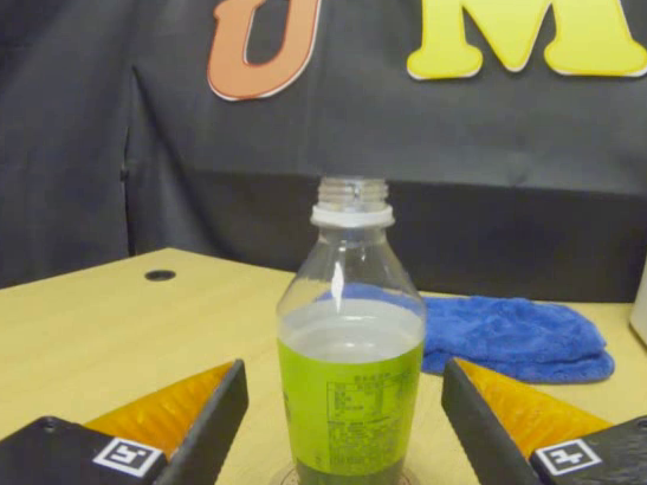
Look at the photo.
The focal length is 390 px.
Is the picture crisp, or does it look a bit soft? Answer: The picture looks a bit soft, with fine details such as the small print hard to read.
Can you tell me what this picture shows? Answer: An open clear plastic bottle with a green label stands on a light wooden table between two orange-padded gripper fingers, with a blue cloth and a dark backdrop behind it.
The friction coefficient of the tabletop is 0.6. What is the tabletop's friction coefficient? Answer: The tabletop's friction coefficient is 0.6.
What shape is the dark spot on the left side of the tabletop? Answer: It is round, appearing as an oval from this angle.
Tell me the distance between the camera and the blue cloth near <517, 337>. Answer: 36.8 centimeters
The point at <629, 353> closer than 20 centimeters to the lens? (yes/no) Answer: no
